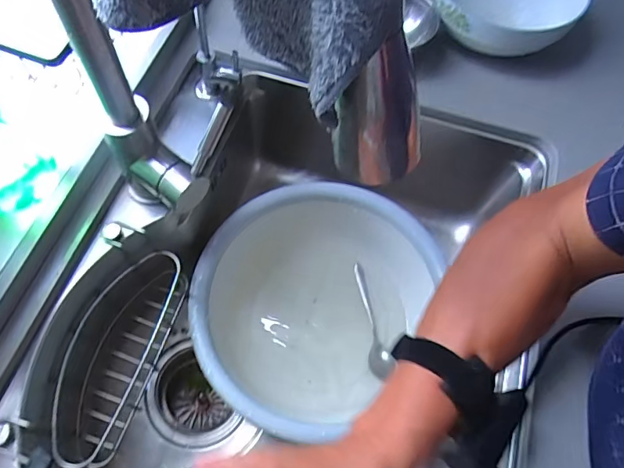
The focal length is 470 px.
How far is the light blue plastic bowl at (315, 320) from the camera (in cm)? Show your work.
Opposite edges: (367, 189), (238, 413)
Real size ≈ 34.1 cm
Size in pixels = √((367 − 238)² + (413 − 189)²) = 258 px
Depth = focal length × real size / size in pixels = 470 × 34.1 / 258 = 62.1 cm
